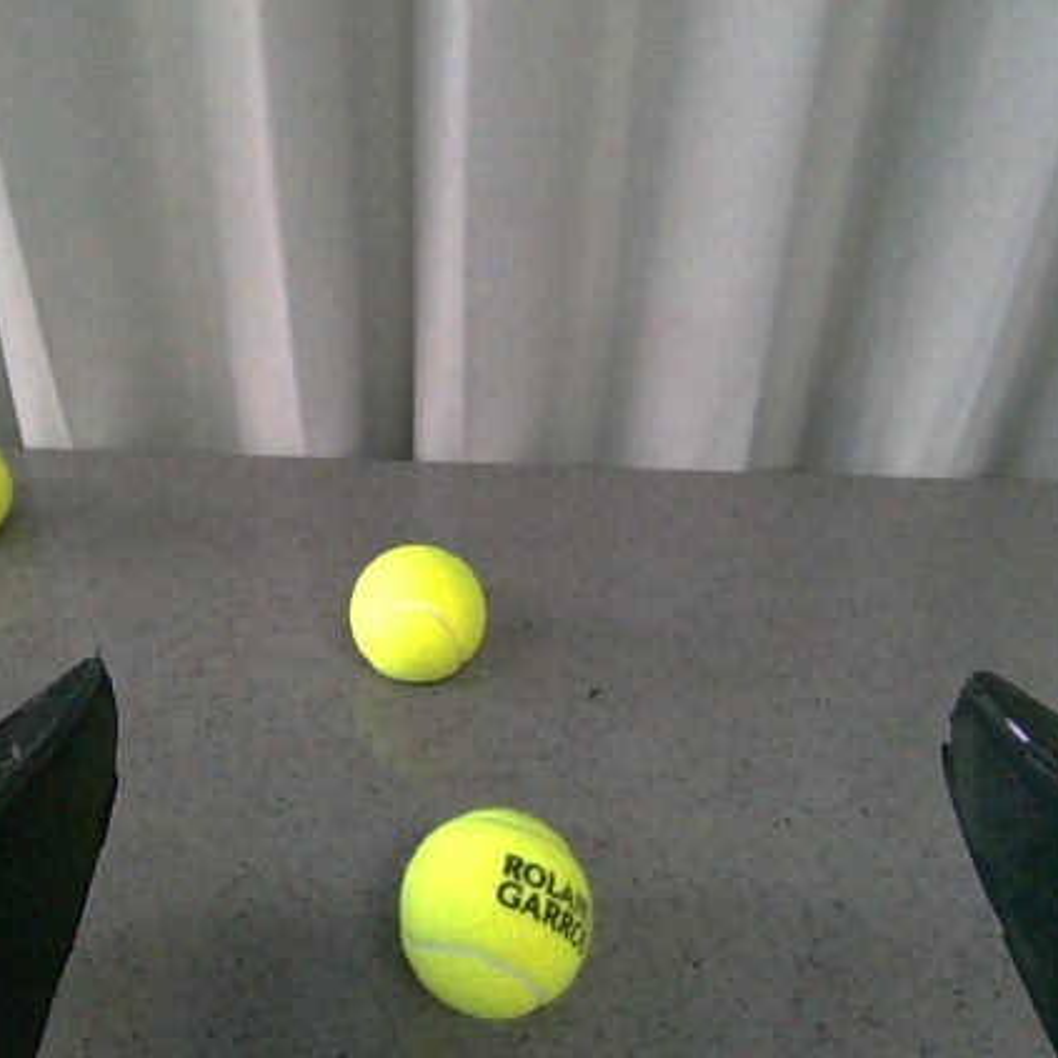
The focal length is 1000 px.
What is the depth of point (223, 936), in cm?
38.1
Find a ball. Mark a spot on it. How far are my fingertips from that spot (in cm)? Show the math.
Where the fingertips would meet: pixel (512, 693), depth ≈ 10.0 cm
Ball: pixel (496, 906), depth ≈ 32.9 cm
Ahead = object depth − fingertip depth = 32.9 − 10.0 = 22.9 cm
Right of the fingertips ≈ 1.3 cm
Down from the fingertips ≈ 12.3 cm
Total distance = √(ahead² + right² + down²) = √(22.9² + 1.3² + 12.3²) = 26.0 cm
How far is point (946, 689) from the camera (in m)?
0.51
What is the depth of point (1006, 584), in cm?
58.9
